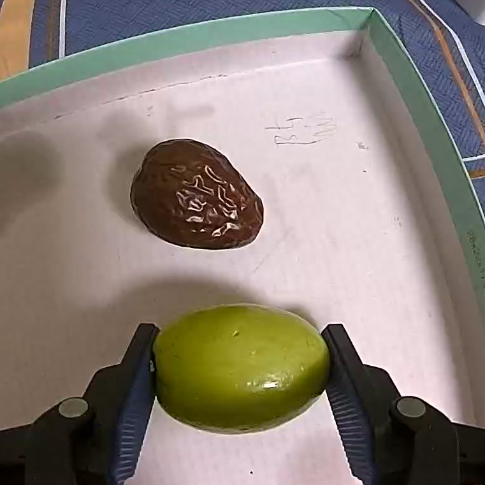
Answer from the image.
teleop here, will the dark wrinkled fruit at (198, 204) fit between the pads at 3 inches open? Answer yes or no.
Yes
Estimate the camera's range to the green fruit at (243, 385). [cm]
The green fruit at (243, 385) is at a depth of 9.2 centimeters.
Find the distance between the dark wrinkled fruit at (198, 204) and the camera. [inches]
Relative to the camera, the dark wrinkled fruit at (198, 204) sits at a depth of 4.8 inches.
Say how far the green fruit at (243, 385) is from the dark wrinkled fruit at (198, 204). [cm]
The vector from the green fruit at (243, 385) to the dark wrinkled fruit at (198, 204) has a length of 5.7 centimeters.
